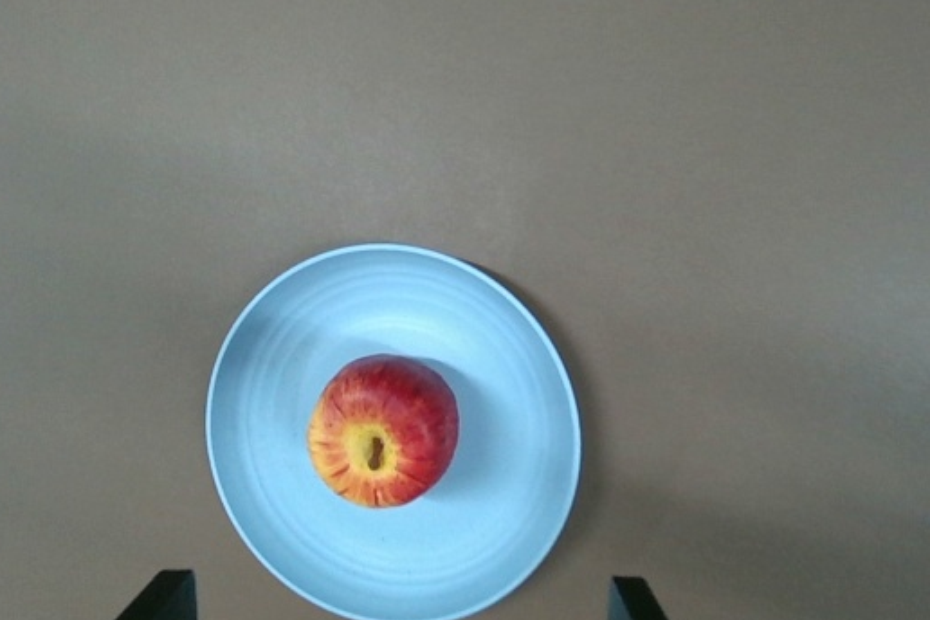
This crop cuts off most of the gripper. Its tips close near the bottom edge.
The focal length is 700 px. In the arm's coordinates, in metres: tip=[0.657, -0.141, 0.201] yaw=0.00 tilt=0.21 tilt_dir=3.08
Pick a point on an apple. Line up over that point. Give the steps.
Apple: at (381, 431)
Where the gripper would land: (509, 444)
Error right in the image ≈ -0.050 m
Error up in the image ≈ 0.016 m
Image right, in the arm's axes = (cos(yaw), sin(yaw)) = (cos(0.00), sin(0.00)) = (1.000, 0.000)
Image up, in the arm's axes = (-sin(yaw), cos(yaw)) = (0.000, 1.000)
Move = error right × image right + error up × image up = -0.050 × (1.000, 0.000) + 0.016 × (0.000, 1.000) = (-0.050, 0.016) m
Goal = tip + move = (0.657, -0.141) + (-0.050, 0.016) = (0.607, -0.125) m
Distance to move = √((-0.050)² + 0.016²) = 0.052 m
Lined up before the move (within 0.02 m)? 0.052 ≥ 0.02, so no
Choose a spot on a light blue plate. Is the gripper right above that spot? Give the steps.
Light blue plate: at (478, 545)
Where the gripper would land: (509, 444)
Error right in the image ≈ -0.017 m
Error up in the image ≈ -0.055 m
Image right, in the arm's axes = (cos(yaw), sin(yaw)) = (cos(0.00), sin(0.00)) = (1.000, 0.000)
Image up, in the arm's axes = (-sin(yaw), cos(yaw)) = (0.000, 1.000)
Move = error right × image right + error up × image up = -0.017 × (1.000, 0.000) + (-0.055) × (0.000, 1.000) = (-0.017, -0.055) m
Goal = tip + move = (0.657, -0.141) + (-0.017, -0.055) = (0.640, -0.196) m
Distance to move = √((-0.017)² + (-0.055)²) = 0.058 m
Lined up (within 0.02 m)? 0.058 ≥ 0.02, so no
